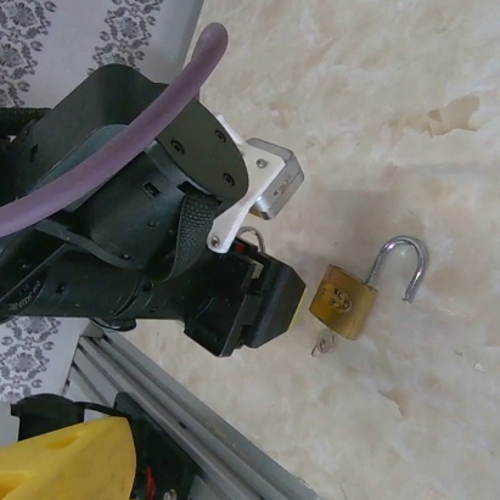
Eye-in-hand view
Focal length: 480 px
> Sideways adjustment for the whole padlock located at (344, 305)? Round it. Use a full sentence.
In the left-right direction, the whole padlock located at (344, 305) is displaced from the claw by 0.02 meters to the right.
> How far forward until the jaws are level with the whole padlock located at (344, 305)? Round it. Use a full sentence.
Moving straight along its axis, the tool tip reaches the level of the whole padlock located at (344, 305) after 0.22 meters.
